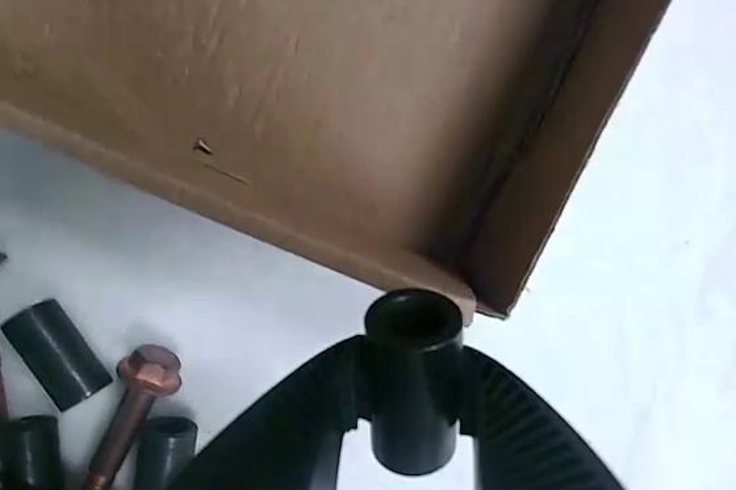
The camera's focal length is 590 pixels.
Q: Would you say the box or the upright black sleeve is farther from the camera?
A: Between the upright black sleeve and the box, the one that lies farther from the camera is the box.
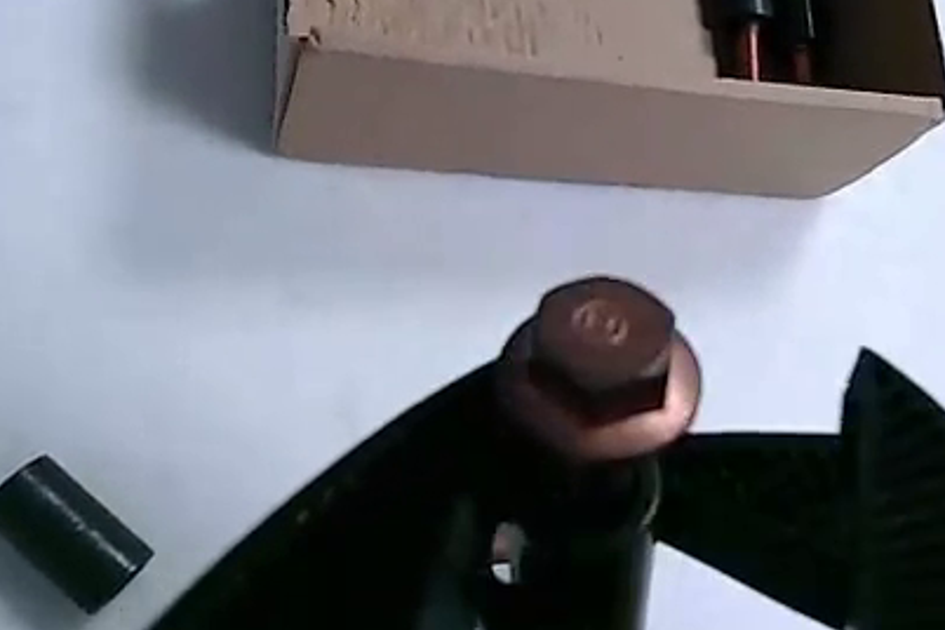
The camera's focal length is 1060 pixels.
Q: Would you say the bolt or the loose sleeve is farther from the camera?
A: Between the loose sleeve and the bolt, the one that lies farther from the camera is the loose sleeve.
